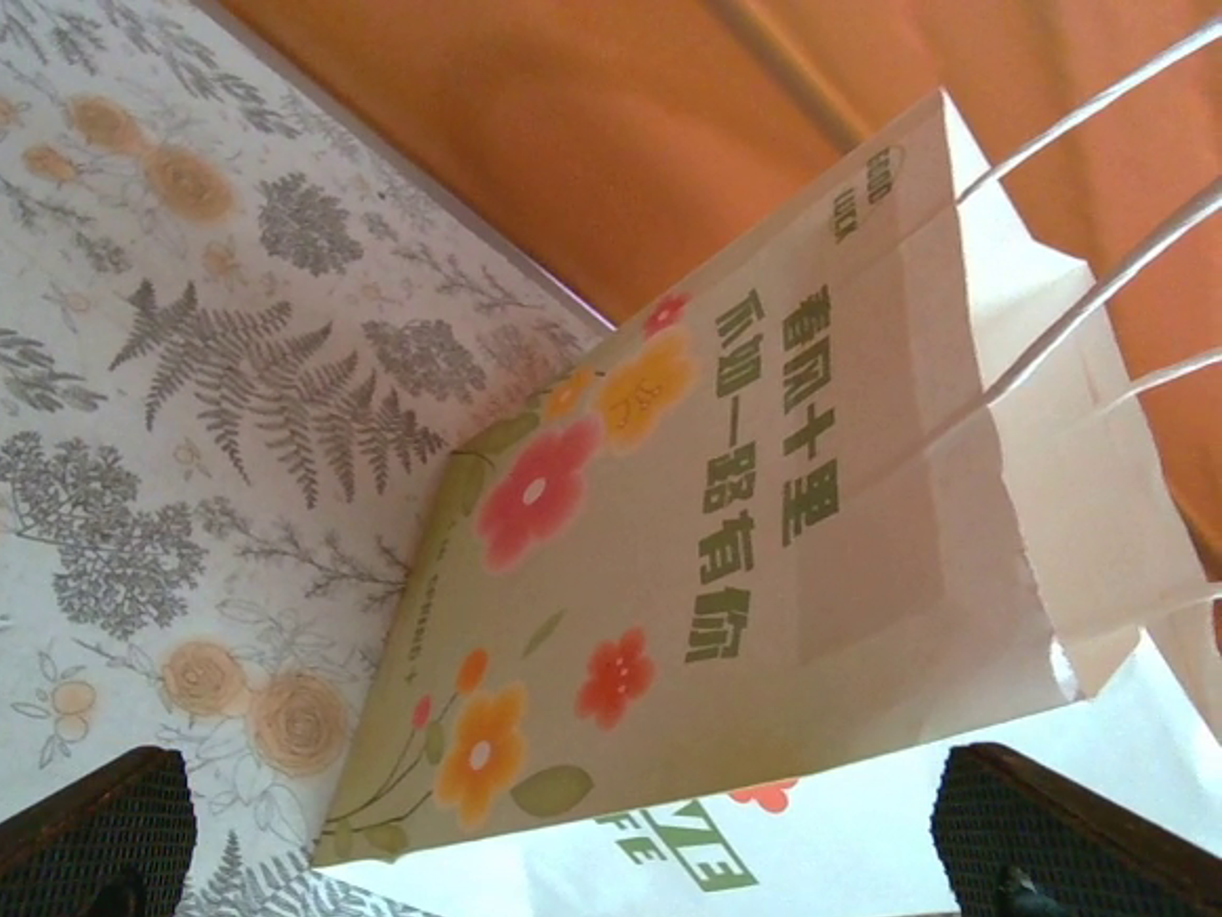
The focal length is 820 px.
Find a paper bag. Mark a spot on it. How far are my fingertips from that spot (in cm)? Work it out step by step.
Where the fingertips would meet: at (564, 785), depth: about 9.6 cm
Paper bag: at (762, 552), depth: about 19.7 cm
Ahead = object depth - fingertip depth = 19.7 - 9.6 = 10.1 cm
Right of the fingertips: about 4.9 cm
Down from the fingertips: about -2.1 cm
Straight-line distance = sqrt(ahead^2 + right^2 + down^2) = sqrt(10.1^2 + 4.9^2 + (-2.1)^2) = 11.4 cm
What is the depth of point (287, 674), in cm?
32.1
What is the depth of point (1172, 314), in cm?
52.2
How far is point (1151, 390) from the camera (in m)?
0.57
